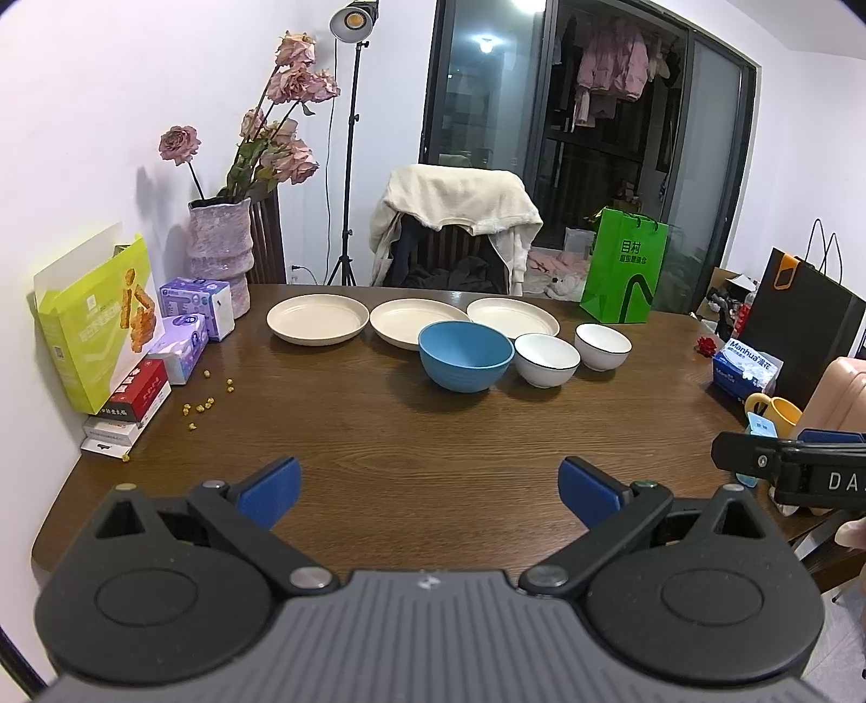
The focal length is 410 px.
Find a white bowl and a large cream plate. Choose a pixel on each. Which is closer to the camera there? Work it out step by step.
White bowl: pixel (557, 355), depth: about 69.4 cm
Large cream plate: pixel (311, 320), depth: about 77.5 cm
Compare the depths: 69.4 < 77.5
Answer: white bowl
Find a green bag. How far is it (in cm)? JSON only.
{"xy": [629, 243], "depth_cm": 84.9}
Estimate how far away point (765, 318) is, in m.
0.674
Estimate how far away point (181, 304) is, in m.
0.642
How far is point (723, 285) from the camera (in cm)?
243.8
